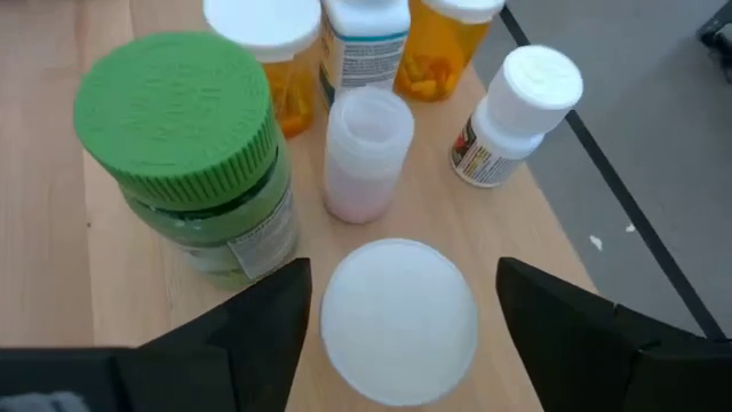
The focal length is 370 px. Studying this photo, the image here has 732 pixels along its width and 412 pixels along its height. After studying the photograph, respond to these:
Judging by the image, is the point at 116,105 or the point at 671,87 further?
the point at 671,87

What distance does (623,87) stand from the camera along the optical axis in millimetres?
1728

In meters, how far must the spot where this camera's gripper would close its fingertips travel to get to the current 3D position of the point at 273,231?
0.04

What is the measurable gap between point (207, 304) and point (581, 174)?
1552mm

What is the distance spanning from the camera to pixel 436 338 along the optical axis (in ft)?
0.32

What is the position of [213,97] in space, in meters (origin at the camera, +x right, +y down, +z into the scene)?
(-0.036, -0.026, 0.087)

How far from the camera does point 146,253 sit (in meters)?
0.31

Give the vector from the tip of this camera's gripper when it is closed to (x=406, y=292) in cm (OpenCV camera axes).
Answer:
(0.0, 0.5, -0.8)

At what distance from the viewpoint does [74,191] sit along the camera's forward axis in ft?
1.05

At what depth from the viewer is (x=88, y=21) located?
0.40m

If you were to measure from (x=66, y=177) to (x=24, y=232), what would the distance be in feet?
0.18

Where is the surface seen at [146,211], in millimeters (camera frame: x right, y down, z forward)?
(-57, 1, 95)

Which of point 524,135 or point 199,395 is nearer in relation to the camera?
point 199,395

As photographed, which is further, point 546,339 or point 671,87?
point 671,87

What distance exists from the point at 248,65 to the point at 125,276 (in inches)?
11.02

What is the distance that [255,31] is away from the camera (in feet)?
0.47

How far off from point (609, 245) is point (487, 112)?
145.5 cm

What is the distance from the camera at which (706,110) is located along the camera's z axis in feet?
5.68

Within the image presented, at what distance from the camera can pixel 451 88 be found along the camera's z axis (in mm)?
224

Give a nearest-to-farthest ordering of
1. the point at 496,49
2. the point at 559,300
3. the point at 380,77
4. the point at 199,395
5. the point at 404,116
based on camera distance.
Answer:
the point at 199,395, the point at 559,300, the point at 404,116, the point at 380,77, the point at 496,49

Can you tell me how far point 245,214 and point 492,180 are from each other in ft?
0.47

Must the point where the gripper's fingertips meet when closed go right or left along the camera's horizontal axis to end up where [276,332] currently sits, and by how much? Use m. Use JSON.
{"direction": "left", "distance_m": 0.029}

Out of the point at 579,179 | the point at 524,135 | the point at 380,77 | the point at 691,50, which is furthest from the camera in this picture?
the point at 691,50

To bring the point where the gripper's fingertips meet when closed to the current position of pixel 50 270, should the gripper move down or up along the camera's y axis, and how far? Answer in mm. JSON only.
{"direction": "down", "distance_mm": 32}

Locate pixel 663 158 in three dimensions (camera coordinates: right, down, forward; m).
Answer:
(1.274, -0.208, 1.570)

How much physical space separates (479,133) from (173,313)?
0.26 meters

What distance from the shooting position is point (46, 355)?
0.03 metres
